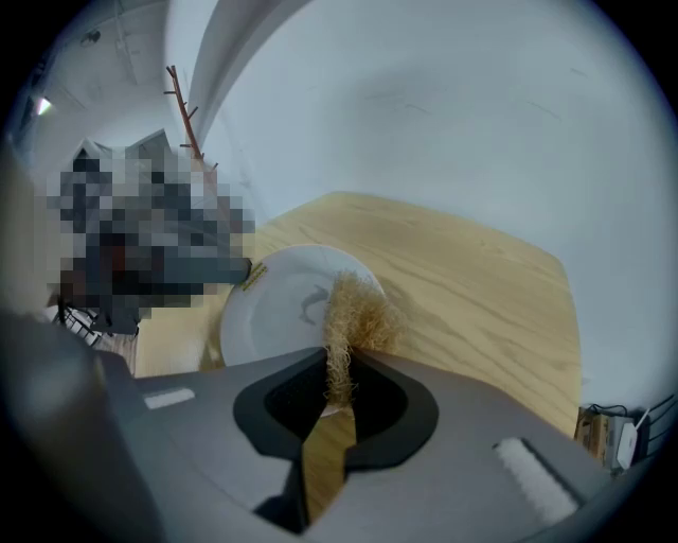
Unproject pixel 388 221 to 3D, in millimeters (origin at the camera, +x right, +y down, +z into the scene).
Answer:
(93, -94, 296)

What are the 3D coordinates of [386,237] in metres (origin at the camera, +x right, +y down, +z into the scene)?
(0.077, -0.055, 0.261)

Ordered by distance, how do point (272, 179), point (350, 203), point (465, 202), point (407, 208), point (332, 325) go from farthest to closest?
1. point (272, 179)
2. point (350, 203)
3. point (407, 208)
4. point (465, 202)
5. point (332, 325)

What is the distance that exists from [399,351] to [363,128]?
42.6 cm

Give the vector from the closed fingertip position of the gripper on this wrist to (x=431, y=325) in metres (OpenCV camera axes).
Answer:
(0.099, 0.003, 0.038)

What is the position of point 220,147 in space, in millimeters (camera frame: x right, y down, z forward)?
(-896, -911, 859)

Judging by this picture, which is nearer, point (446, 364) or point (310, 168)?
point (446, 364)

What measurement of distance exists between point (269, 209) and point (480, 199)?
99.4 cm

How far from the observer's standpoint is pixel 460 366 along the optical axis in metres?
0.11

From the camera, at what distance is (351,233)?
282 millimetres

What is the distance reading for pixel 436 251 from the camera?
0.22m

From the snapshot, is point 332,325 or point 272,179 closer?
point 332,325

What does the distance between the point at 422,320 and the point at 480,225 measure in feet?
0.84

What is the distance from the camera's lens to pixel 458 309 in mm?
151

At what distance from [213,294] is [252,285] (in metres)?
0.12

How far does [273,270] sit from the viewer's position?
0.523 ft

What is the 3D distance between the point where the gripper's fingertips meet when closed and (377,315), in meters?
0.04

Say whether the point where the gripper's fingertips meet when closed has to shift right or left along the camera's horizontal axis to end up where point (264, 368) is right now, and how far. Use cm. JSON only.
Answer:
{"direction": "left", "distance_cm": 3.2}

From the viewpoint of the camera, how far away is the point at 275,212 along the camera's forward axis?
864 millimetres

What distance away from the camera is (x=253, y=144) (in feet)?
1.96

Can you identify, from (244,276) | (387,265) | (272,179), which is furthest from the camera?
(272,179)

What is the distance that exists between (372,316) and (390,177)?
0.34 metres

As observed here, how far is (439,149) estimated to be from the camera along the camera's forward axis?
8.86 inches

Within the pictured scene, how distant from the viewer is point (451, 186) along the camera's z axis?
9.81 inches

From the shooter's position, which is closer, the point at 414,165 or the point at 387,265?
the point at 387,265

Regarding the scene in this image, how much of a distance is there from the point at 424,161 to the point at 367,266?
9.76 inches

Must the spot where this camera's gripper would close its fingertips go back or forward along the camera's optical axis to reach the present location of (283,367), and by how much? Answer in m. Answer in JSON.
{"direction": "back", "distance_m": 0.033}
